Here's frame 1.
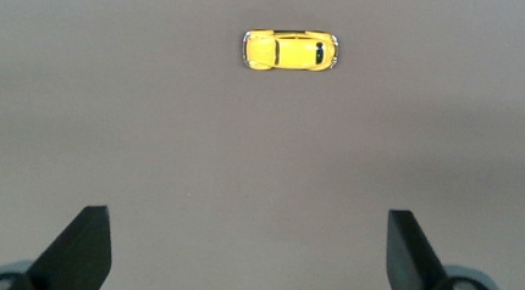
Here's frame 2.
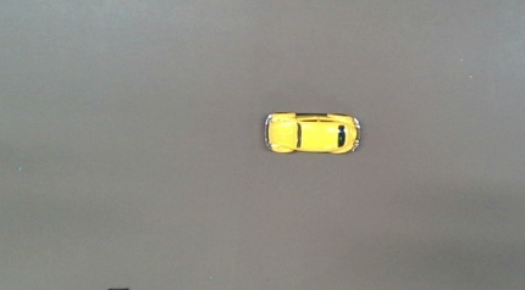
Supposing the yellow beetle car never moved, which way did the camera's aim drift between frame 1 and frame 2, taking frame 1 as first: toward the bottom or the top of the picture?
The top

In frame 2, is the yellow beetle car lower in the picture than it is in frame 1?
Yes

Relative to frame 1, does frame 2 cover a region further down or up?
Up

